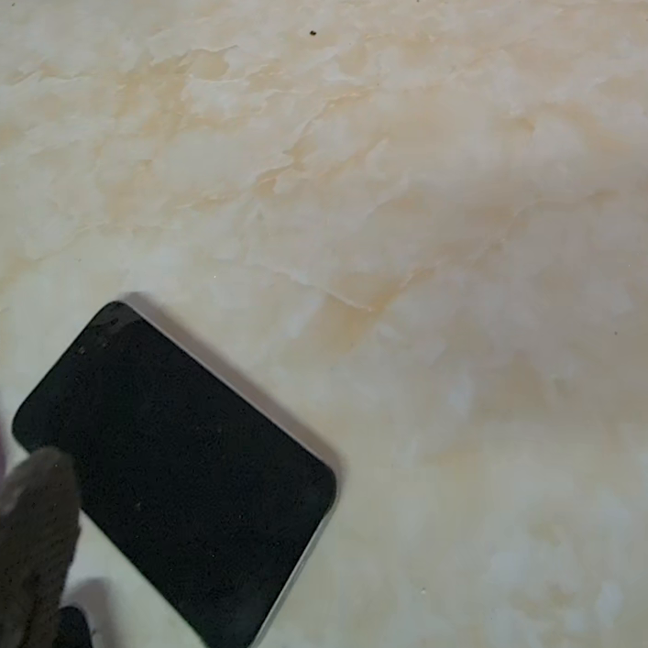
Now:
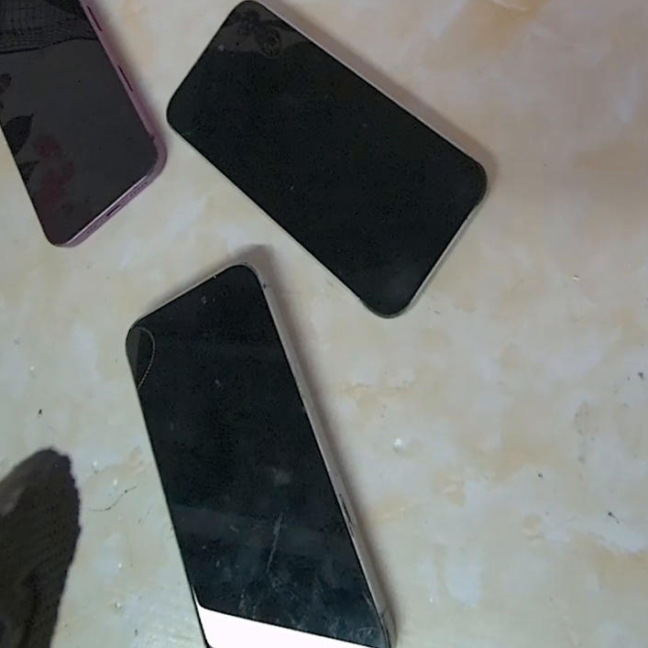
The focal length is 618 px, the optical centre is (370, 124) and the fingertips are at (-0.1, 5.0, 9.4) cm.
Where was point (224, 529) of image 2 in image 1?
out of view
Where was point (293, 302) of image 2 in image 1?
out of view
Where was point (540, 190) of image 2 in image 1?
[387, 492]
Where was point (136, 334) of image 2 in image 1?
out of view
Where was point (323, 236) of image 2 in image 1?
[167, 561]
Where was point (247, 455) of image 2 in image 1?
out of view
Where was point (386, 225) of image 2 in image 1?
[234, 542]
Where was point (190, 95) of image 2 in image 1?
[40, 402]
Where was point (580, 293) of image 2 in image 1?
[428, 609]
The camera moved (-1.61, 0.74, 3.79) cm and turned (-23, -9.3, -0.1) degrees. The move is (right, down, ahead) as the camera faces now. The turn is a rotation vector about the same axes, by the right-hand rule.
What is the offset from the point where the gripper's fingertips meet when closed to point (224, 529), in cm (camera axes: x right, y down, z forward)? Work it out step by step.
Match in image 1: out of view, so can't triangulate
Depth ≈ 24.2 cm
Right of the camera ≈ -5.7 cm
Down from the camera ≈ 14.9 cm
From the fingertips = (right, down, depth) − fingertips = (-5.7, 14.9, 24.2) − (-0.1, 5.0, 9.4) = (-5.6, 9.9, 14.8) cm
Between the fingers? no
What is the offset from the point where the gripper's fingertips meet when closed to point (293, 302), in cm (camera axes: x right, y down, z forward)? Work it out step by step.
Match in image 1: out of view, so can't triangulate
Depth ≈ 26.4 cm
Right of the camera ≈ -3.3 cm
Down from the camera ≈ 7.1 cm
From the fingertips = (right, down, depth) − fingertips = (-3.3, 7.1, 26.4) − (-0.1, 5.0, 9.4) = (-3.2, 2.1, 17.0) cm
Between the fingers? no
